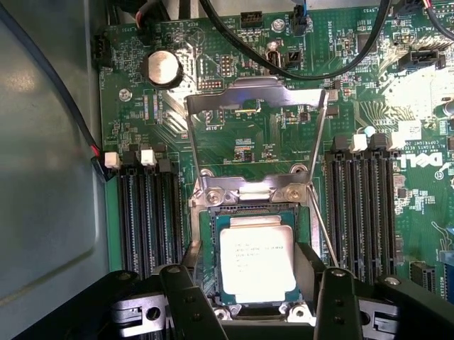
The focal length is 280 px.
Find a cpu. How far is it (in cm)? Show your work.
Position in the image: (255, 258)
Edge pixels: (253, 206), (258, 302)
Span in pixels = √((258 - 253)² + (302 - 206)²) = 96 px
Actual span ≈ 5.5 cm
Distance from the camera = focal length · actual span / span in pixels = 280 · 5.5 / 96 = 16.0 cm
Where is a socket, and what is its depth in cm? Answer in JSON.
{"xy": [214, 215], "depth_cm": 16.7}
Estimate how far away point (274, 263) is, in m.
0.156
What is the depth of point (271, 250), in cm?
15.5
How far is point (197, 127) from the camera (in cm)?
16.9
